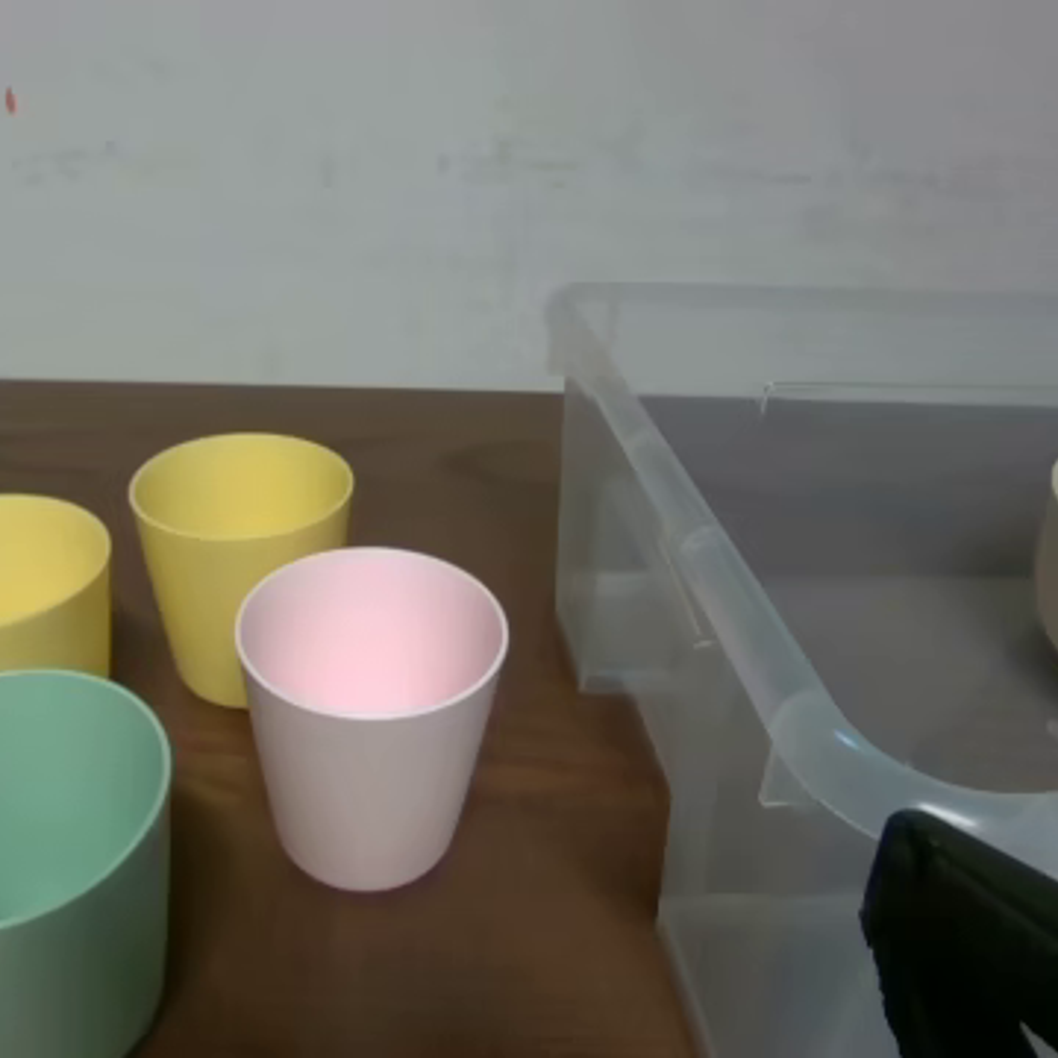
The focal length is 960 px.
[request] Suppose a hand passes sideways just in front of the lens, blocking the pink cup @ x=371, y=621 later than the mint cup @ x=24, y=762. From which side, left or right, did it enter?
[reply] left
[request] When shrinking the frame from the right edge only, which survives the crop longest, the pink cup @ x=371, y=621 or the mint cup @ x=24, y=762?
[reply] the mint cup
